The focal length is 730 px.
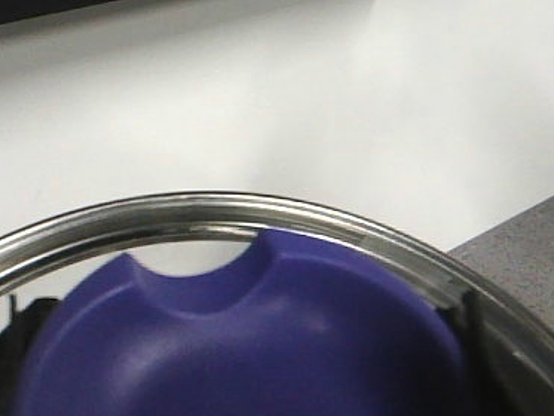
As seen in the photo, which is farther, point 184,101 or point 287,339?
point 184,101

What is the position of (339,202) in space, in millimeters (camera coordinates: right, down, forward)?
(48, -4, 560)

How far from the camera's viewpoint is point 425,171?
60.9 centimetres

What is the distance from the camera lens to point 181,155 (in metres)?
0.458

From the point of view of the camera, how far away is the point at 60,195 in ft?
1.363

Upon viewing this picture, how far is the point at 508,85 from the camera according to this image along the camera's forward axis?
0.635m

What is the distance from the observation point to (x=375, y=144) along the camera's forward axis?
561 mm

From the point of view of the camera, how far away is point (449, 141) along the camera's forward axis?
2.012 ft

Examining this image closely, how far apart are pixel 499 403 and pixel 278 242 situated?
1.35 inches

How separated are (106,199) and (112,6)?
0.116 metres

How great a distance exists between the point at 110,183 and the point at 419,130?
0.878 ft

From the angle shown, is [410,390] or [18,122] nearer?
[410,390]

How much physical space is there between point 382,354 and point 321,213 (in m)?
0.128

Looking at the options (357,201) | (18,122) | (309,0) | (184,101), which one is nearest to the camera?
(18,122)

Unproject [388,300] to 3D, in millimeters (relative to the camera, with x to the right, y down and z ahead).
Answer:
(15, 12, 100)

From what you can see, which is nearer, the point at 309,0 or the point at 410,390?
the point at 410,390

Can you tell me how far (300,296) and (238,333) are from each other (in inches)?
0.40

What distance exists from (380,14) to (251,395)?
45.9 cm

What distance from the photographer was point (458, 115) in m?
0.607

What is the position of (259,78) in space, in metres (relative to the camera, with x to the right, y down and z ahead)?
(-0.012, -0.085, 0.473)

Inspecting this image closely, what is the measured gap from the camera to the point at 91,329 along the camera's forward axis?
0.093 m

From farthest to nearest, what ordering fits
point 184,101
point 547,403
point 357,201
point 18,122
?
point 357,201 → point 184,101 → point 18,122 → point 547,403

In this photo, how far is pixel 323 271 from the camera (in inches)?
3.97
